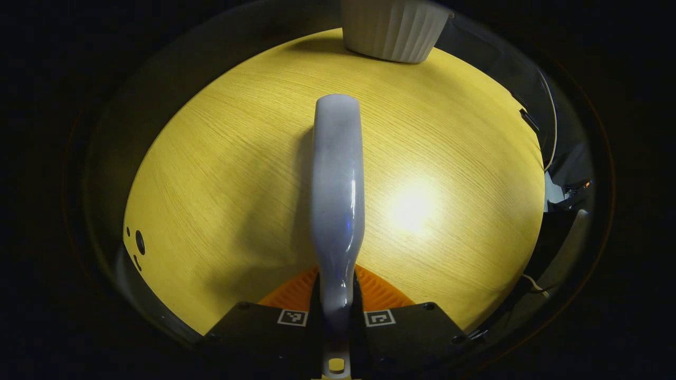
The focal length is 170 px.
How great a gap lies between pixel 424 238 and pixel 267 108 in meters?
0.237

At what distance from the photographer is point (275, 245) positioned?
13.8 centimetres

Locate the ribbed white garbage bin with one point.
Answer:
(393,29)

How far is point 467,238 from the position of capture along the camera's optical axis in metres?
0.143

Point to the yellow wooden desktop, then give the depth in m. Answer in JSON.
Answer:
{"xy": [222, 174], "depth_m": 0.148}

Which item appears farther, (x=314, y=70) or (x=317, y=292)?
(x=314, y=70)

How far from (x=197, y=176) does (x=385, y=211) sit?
0.693 ft

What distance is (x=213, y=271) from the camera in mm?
130

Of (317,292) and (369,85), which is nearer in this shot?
(317,292)

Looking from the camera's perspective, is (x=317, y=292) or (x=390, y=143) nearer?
(x=317, y=292)

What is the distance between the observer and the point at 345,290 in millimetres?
86

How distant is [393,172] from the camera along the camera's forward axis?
156mm

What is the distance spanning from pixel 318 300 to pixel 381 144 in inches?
6.35

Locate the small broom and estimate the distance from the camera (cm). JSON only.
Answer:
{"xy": [338, 190], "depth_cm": 9.4}

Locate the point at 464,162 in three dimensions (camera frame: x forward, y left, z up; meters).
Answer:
(0.161, -0.155, 0.042)

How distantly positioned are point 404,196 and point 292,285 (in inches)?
5.10

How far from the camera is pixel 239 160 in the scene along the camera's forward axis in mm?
152

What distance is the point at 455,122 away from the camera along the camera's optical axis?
6.77 inches

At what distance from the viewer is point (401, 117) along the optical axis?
0.168m

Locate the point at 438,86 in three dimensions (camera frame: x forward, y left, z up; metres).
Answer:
(0.186, -0.166, 0.198)
